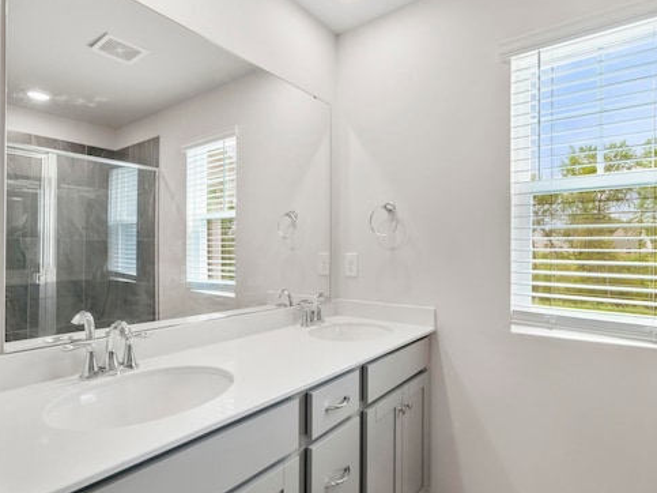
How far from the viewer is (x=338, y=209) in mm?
2211

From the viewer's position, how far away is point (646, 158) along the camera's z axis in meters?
1.42

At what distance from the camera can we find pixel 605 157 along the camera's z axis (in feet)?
4.91

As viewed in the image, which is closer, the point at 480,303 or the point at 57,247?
the point at 57,247

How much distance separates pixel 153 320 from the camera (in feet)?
4.63

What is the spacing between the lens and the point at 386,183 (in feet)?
6.63

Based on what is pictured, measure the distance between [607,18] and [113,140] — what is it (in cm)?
182

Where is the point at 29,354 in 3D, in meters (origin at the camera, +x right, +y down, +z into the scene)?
(-0.83, 0.30, 1.08)

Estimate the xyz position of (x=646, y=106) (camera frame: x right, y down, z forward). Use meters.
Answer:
(1.14, -0.50, 1.42)

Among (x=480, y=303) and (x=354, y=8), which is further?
(x=354, y=8)

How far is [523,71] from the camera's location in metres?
1.68

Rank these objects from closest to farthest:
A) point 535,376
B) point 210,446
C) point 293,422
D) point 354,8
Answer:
point 210,446 < point 293,422 < point 535,376 < point 354,8

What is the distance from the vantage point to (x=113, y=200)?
4.37 ft

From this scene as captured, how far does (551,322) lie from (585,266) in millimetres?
257

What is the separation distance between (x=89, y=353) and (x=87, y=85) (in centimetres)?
84

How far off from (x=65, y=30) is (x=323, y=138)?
1229 mm

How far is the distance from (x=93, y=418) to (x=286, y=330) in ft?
3.04

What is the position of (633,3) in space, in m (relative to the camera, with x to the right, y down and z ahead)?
(1.08, -0.86, 1.42)

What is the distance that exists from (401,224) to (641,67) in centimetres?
107

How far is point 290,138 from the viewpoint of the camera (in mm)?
2023

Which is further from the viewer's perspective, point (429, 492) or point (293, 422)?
point (429, 492)

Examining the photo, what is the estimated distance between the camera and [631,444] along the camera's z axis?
1.37 metres

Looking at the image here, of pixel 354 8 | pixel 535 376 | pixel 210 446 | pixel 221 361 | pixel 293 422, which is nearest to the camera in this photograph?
pixel 210 446
